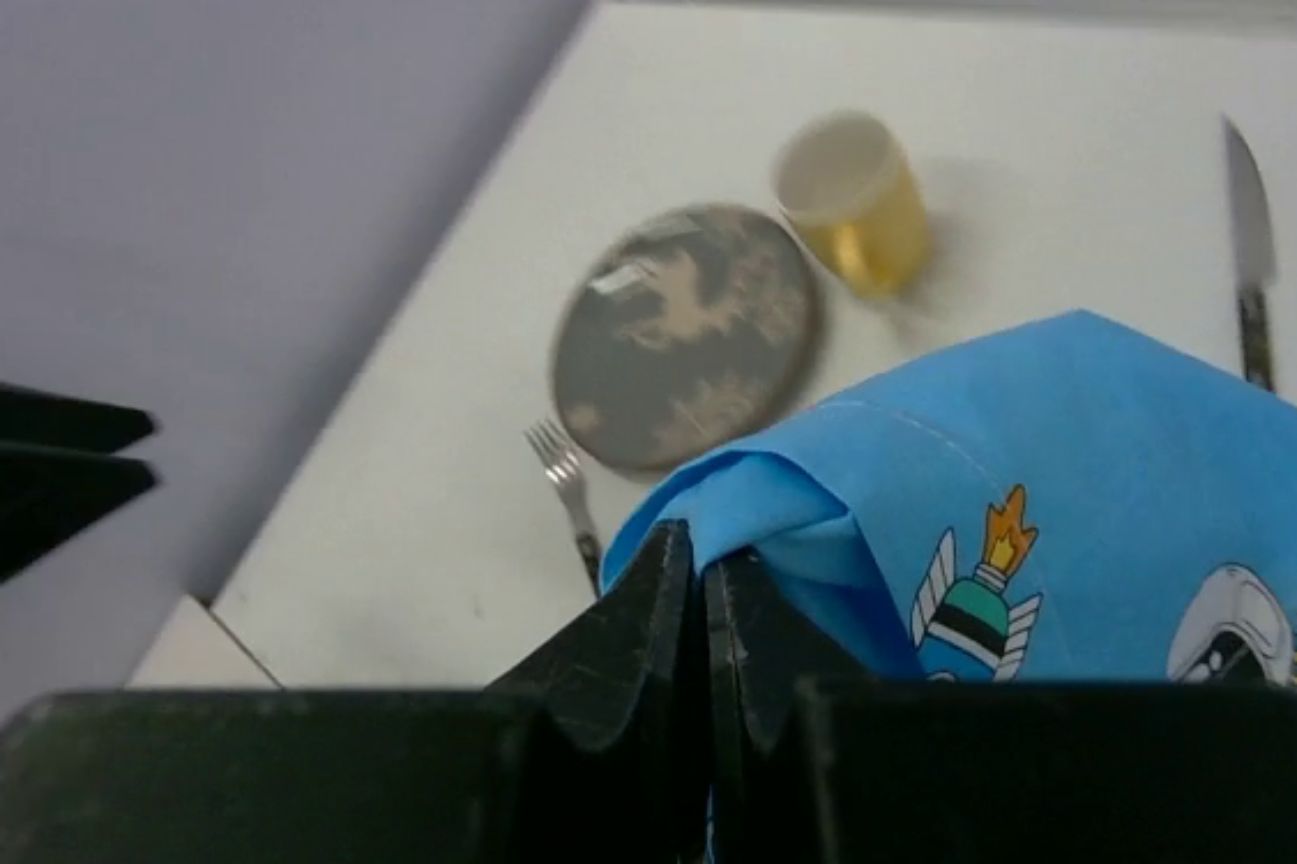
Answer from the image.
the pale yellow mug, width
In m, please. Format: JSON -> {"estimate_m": 0.075}
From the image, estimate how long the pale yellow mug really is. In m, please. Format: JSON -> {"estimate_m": 0.116}
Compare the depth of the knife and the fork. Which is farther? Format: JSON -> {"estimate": "fork"}
